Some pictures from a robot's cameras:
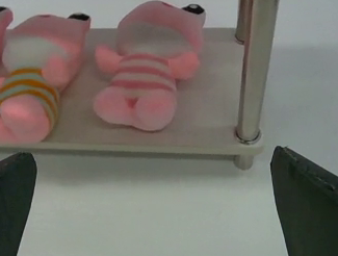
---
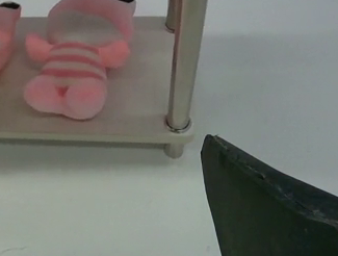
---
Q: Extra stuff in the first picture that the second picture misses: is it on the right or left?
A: left
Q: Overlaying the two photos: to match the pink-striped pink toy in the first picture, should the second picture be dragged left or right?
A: right
